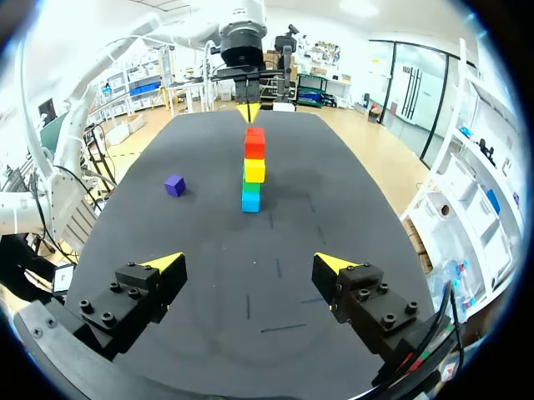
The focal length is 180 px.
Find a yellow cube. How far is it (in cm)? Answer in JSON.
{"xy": [254, 167], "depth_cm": 26.4}
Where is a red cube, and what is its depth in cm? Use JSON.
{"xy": [254, 142], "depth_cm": 26.0}
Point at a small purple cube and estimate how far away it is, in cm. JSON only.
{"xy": [175, 183], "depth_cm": 32.0}
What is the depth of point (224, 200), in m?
0.33
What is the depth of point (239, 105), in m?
0.29
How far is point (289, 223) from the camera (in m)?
0.30
